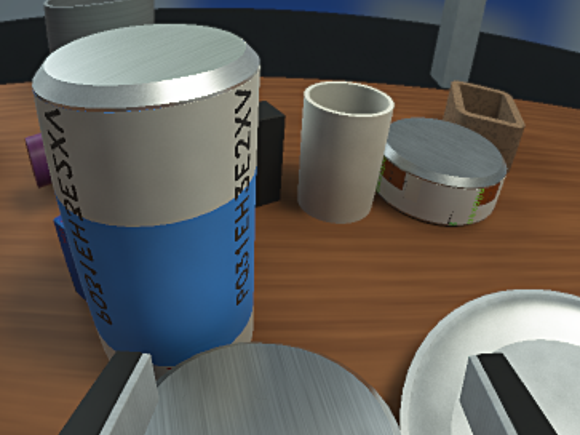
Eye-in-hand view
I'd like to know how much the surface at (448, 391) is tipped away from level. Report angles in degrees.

18°

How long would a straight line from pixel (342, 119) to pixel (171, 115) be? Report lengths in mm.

134 millimetres

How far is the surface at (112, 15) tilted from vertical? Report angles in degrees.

0°

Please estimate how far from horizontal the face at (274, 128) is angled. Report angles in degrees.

90°

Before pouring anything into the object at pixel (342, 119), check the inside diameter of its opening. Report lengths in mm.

43 millimetres

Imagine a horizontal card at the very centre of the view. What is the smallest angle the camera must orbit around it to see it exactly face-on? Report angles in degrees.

53°

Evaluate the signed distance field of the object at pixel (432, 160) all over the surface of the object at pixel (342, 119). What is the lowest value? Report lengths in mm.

4 millimetres

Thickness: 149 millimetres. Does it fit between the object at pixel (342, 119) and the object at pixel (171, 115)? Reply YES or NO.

NO

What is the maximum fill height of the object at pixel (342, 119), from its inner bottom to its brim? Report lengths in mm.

63 millimetres

